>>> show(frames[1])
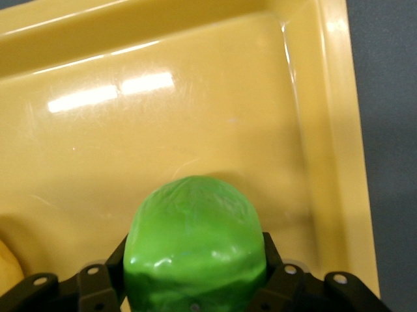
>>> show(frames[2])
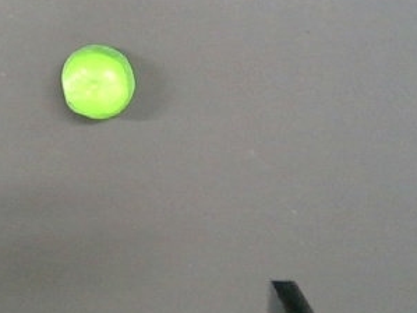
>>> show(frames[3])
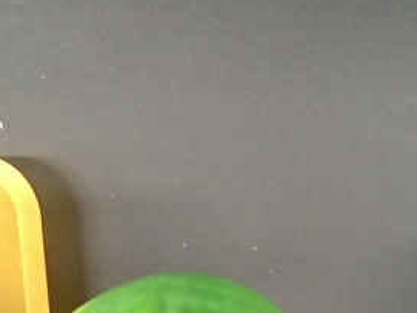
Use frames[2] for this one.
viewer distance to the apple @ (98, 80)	52.0cm.
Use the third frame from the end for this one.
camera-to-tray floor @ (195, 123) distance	16.0cm.
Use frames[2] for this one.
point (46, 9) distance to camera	55.7cm.
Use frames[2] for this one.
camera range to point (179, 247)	63.6cm.
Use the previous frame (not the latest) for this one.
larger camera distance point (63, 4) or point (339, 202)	Point (339, 202).
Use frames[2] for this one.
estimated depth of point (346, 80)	61.0cm.
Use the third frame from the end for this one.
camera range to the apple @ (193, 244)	10.2cm.
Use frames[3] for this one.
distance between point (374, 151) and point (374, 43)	5.8cm.
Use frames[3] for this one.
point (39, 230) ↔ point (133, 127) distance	8.1cm.
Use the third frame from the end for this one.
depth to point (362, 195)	13.5cm.
